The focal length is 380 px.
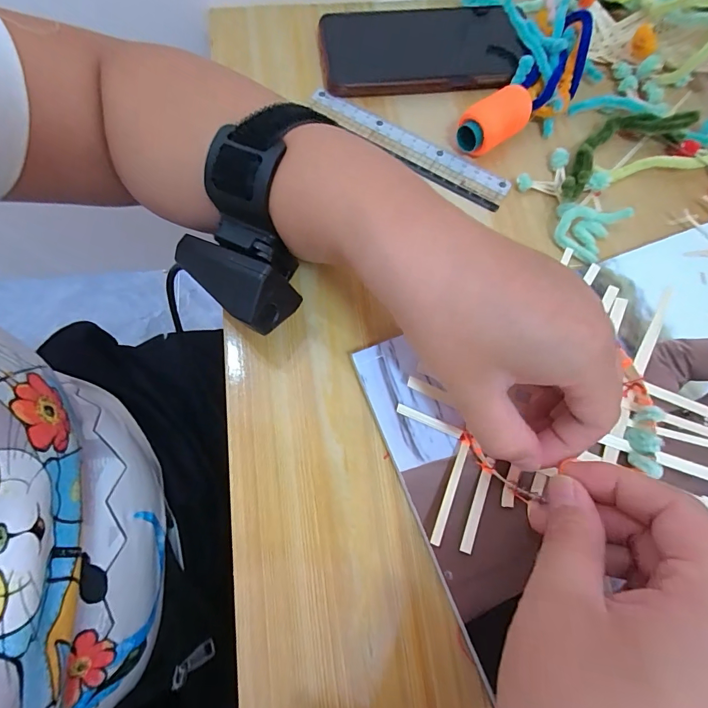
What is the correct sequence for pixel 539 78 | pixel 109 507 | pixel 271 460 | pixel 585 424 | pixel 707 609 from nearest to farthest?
pixel 707 609
pixel 585 424
pixel 271 460
pixel 109 507
pixel 539 78

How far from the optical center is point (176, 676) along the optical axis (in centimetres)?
25.5

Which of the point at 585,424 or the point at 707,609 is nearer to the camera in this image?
the point at 707,609

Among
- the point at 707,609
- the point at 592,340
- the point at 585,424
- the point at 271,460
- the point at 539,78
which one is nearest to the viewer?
the point at 707,609

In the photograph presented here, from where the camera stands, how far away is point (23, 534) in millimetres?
168

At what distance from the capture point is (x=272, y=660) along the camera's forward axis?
0.590 ft

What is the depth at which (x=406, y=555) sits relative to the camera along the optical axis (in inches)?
7.63

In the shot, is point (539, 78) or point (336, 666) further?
point (539, 78)

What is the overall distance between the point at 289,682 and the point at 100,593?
126mm

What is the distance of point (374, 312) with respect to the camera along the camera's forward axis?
9.43 inches

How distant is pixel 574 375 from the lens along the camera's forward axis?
0.14 meters

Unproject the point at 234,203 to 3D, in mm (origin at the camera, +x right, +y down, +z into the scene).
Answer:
(-56, -71, 180)

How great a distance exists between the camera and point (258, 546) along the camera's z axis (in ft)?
0.64

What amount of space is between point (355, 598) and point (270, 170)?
204mm

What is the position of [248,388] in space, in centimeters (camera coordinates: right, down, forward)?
(-6.0, 2.0, 21.9)

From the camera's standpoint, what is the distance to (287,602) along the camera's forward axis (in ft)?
0.61

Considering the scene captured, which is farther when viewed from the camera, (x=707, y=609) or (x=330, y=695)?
(x=330, y=695)

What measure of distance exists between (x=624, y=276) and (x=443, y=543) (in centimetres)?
19.7

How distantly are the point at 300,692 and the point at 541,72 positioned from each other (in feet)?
1.35

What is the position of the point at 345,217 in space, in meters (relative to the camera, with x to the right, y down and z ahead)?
(-0.004, -0.054, 0.151)

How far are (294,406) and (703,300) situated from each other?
0.26m

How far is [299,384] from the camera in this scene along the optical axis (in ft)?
0.72

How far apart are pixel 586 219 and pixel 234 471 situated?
0.27 metres
